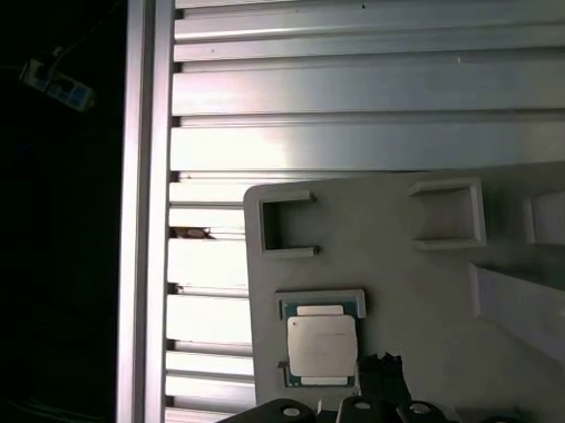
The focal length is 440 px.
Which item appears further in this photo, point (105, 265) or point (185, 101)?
point (105, 265)

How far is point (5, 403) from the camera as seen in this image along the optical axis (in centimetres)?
118.7

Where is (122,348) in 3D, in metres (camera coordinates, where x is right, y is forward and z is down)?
(-0.114, 0.308, 0.098)

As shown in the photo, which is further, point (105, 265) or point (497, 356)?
point (105, 265)

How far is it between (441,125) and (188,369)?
0.776ft

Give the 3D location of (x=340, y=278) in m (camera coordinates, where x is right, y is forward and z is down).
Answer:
(0.037, 0.288, 0.043)

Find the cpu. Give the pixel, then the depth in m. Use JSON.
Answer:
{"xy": [321, 345], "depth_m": 0.277}

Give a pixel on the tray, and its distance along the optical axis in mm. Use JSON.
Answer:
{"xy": [442, 286], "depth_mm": 280}

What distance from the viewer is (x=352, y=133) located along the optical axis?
0.296 m

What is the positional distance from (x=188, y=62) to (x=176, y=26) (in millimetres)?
29

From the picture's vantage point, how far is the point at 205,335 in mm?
305

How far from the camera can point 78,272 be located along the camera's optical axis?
1.164 metres

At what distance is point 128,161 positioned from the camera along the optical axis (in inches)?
12.35

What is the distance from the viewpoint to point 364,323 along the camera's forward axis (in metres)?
0.285

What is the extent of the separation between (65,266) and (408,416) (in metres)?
1.238

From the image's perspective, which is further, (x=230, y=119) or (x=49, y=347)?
(x=49, y=347)

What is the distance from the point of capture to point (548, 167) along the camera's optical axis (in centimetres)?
27.5

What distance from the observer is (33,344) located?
1.179 metres
